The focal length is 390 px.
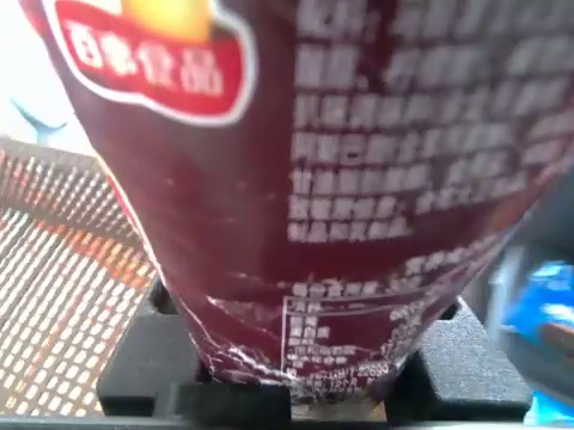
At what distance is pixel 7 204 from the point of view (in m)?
0.34

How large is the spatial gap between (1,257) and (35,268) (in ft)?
0.12

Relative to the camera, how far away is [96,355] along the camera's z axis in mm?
267

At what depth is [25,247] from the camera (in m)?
0.32

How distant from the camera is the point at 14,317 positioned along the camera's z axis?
28.7cm

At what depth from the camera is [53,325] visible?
0.922 feet

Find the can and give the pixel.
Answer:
(341, 179)

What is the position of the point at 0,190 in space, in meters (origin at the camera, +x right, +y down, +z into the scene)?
(-0.257, -0.022, 0.329)

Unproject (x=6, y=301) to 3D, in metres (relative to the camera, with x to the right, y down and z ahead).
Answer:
(-0.225, 0.070, 0.294)

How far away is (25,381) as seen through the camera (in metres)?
0.26

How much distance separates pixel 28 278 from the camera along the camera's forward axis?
304 mm

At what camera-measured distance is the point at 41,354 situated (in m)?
0.27
